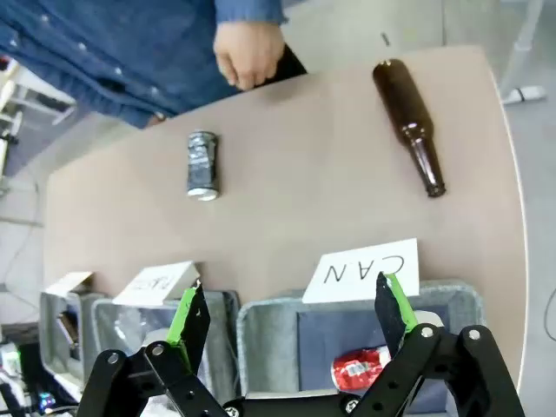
(1) Sweeping a ruler's edge top-to-bottom across the picture, which object does it meet first, the crushed red can at (356, 369) or the dark can at (203, 142)?
Solution: the dark can
(2) Reading the scene right to left like a line of text, which comes first, the brown bottle at (406, 109) or the dark can at (203, 142)?
Solution: the brown bottle
(3) Would moving the gripper leftward in the image take it from the dark can at (203, 142) toward the crushed red can at (356, 369)?
Solution: no
(4) Would the brown bottle at (406, 109) have a smaller row number than the crushed red can at (356, 369) in an image array where row 0 is the top?
Solution: yes
